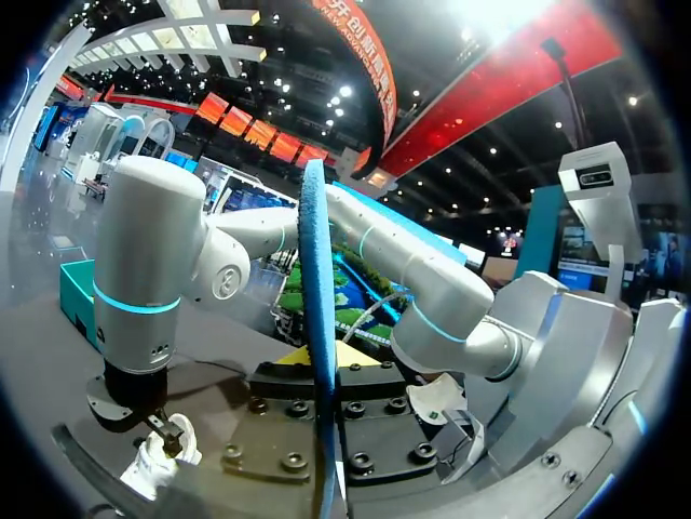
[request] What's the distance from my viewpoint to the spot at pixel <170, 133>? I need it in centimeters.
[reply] 387.3
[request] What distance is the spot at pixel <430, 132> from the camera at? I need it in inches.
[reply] 177.0
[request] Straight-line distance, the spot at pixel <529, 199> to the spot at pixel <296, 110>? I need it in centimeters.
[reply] 771.7
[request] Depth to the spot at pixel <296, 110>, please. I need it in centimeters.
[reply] 576.2
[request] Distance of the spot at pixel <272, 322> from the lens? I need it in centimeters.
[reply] 263.1
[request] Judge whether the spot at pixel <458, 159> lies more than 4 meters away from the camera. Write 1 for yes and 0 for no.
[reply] 1
